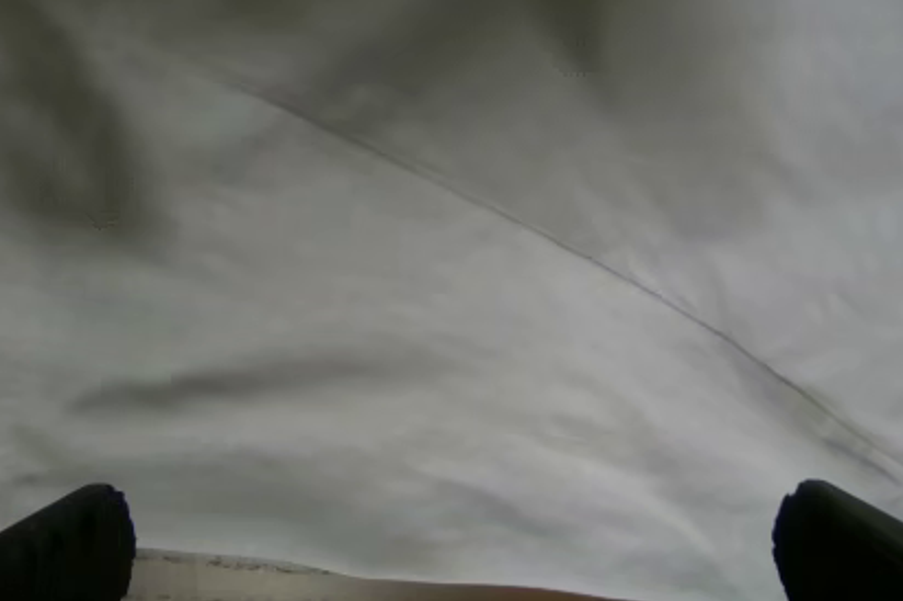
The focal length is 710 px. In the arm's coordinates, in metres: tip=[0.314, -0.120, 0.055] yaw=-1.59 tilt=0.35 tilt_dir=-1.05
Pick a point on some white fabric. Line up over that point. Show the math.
White fabric: at (542, 209)
Spot straight below the gripper: (363, 343)
Gap right in the picture ≈ 0.040 m
Gap up in the picture ≈ 0.028 m
Picture right, in the arm's axes = (cos(yaw), sin(yaw)) = (cos(-1.59), sin(-1.59)) = (-0.019, -1.000)
Picture up, in the arm's axes = (-sin(yaw), cos(yaw)) = (1.000, -0.019)
Move = gap right * picture right + gap up * picture up = 0.040 * (-0.019, -1.000) + 0.028 * (1.000, -0.019) = (0.027, -0.041) m
New position = tip + move = (0.314, -0.120) + (0.027, -0.041) = (0.341, -0.161) m
Distance to move = sqrt(0.027^2 + (-0.041)^2) = 0.049 m
Already lined up (within 0.02 m)? 0.049 >= 0.02, so no
